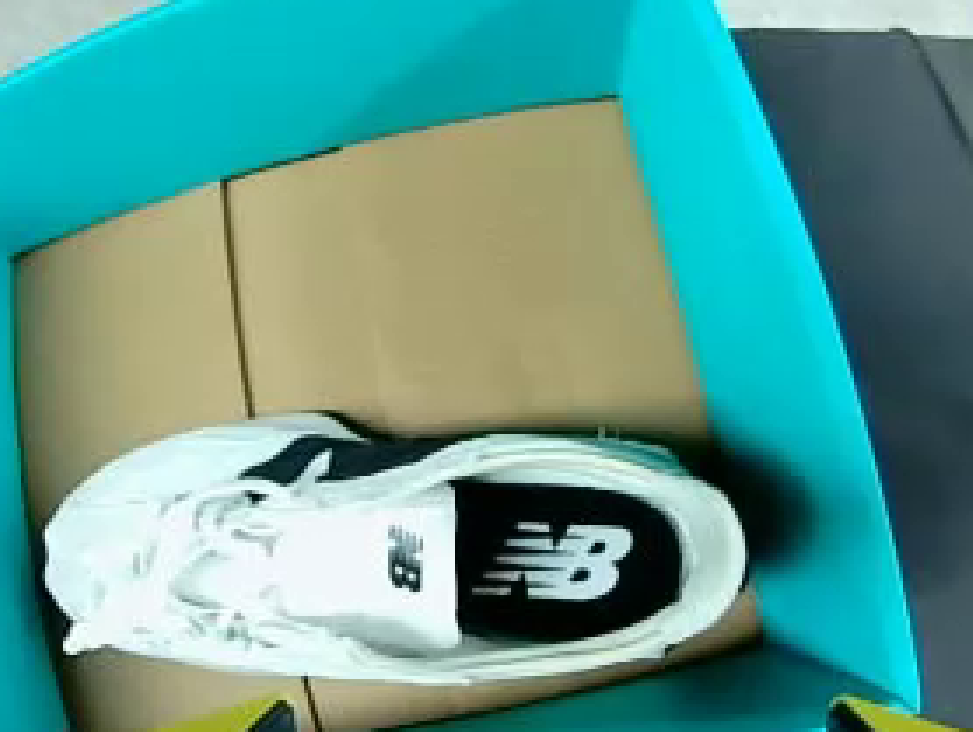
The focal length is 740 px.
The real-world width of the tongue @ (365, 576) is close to 4.4 cm.
